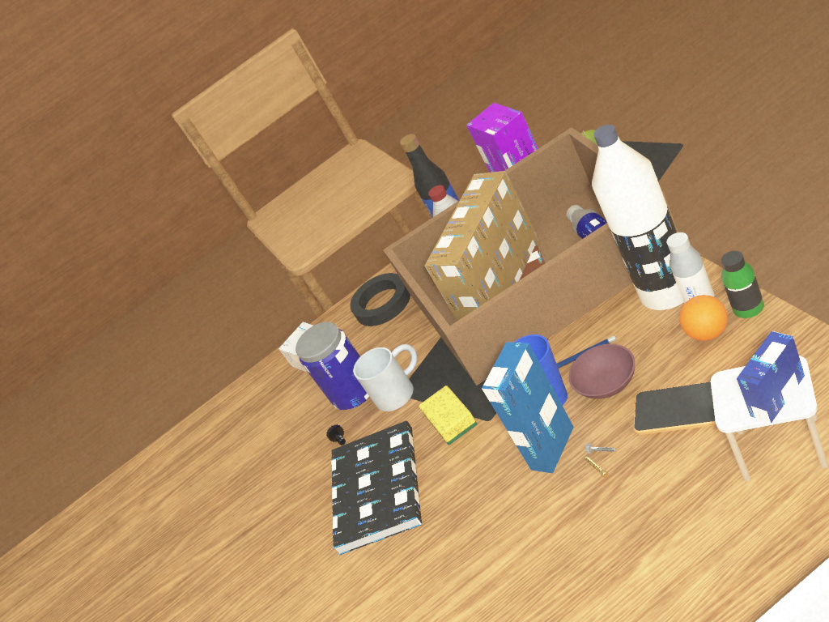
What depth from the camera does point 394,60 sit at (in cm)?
397.0

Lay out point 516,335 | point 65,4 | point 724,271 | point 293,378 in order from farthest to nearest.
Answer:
point 65,4
point 293,378
point 516,335
point 724,271

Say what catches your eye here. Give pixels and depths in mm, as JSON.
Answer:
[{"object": "bowl", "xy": [602, 371], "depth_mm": 1502}, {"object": "jar", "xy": [332, 364], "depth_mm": 1630}]

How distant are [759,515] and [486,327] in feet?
1.65

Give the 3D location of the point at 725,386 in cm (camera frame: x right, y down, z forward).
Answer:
(38.3, 9.3, 124.1)

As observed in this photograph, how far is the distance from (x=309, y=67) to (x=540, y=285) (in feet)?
5.07

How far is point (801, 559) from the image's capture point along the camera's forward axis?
3.811 feet

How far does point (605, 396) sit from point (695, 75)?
2.20 m

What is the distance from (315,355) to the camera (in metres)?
1.62

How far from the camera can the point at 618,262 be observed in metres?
1.58

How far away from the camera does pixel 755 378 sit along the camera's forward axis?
1138 mm

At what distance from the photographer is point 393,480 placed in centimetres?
151.1

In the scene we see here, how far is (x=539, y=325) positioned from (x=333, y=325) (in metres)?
0.34

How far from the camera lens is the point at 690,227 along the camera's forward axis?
9.232 feet

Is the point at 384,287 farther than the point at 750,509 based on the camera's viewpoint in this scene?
Yes

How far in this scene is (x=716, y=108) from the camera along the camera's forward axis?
315.5 centimetres

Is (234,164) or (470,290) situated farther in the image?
(234,164)

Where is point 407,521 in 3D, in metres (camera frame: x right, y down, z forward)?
(-0.010, 0.302, 1.447)
